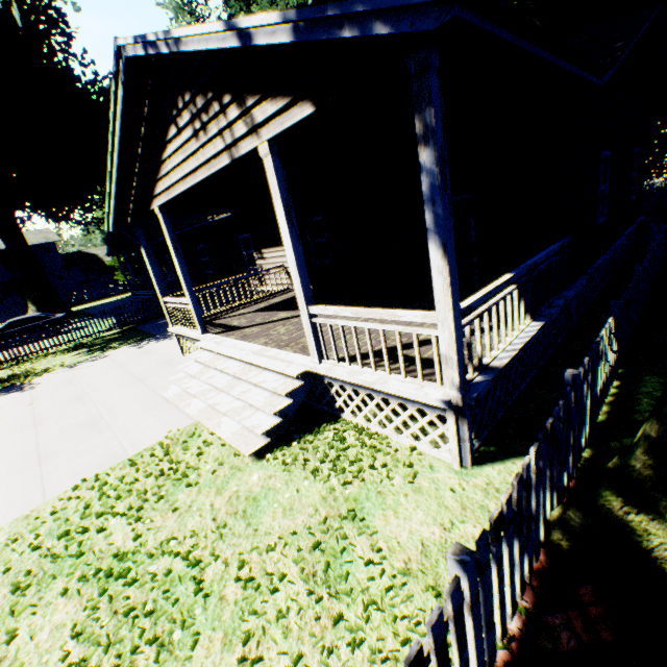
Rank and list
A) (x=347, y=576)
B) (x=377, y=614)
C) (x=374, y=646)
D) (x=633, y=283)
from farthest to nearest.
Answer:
(x=633, y=283), (x=347, y=576), (x=377, y=614), (x=374, y=646)

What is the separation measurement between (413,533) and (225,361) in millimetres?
5524

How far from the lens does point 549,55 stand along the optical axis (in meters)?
3.37

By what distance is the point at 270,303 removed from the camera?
1202cm

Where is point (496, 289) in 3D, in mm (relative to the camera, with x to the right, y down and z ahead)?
(2157, -586, 4410)

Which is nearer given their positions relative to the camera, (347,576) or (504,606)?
(504,606)

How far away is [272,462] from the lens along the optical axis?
516cm

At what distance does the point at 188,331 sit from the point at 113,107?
5.59 metres

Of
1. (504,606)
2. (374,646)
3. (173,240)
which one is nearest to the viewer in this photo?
(504,606)

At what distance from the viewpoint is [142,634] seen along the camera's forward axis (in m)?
3.13

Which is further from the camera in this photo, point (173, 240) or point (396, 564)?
point (173, 240)

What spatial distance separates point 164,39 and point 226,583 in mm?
6675

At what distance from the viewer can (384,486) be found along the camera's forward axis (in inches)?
168

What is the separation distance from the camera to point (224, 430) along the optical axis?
5.97 meters

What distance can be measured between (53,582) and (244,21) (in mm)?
6502

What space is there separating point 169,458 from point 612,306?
7.53 meters

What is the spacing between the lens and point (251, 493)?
15.1 ft

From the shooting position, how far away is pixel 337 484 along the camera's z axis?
4457 mm

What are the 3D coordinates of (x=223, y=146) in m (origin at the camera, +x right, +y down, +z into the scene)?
(-1.78, -3.02, 5.39)

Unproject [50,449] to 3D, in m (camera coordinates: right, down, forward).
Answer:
(-5.94, 2.44, 7.00)

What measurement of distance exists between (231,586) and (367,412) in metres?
2.84

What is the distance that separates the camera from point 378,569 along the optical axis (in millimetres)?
3279
